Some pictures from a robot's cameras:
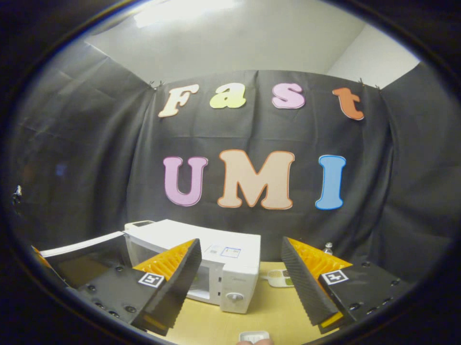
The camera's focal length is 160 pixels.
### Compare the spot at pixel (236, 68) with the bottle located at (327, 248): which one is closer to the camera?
The bottle located at (327, 248).

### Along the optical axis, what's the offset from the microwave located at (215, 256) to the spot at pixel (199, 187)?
~46.7 cm.

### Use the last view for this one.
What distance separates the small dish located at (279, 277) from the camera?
~51.0 cm.

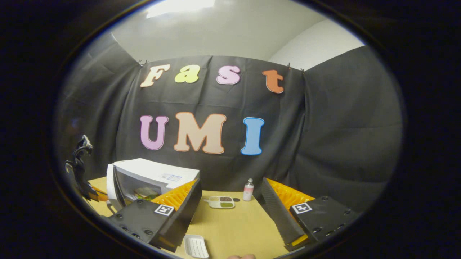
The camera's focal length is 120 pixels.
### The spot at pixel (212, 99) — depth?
~84.7 cm.

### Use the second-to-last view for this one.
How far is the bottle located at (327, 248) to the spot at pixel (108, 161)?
~134.3 cm.

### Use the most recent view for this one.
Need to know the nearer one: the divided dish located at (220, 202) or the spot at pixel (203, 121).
The divided dish located at (220, 202).

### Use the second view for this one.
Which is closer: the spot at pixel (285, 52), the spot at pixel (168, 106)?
The spot at pixel (168, 106).

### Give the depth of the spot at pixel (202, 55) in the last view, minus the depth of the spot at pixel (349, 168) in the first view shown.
26.9 cm.

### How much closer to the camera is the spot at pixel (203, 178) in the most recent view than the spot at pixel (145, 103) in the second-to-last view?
19.9 cm.

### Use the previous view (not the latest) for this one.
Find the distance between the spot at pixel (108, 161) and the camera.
~75.9 cm.

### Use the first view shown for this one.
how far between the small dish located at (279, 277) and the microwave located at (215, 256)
~42.6 cm.

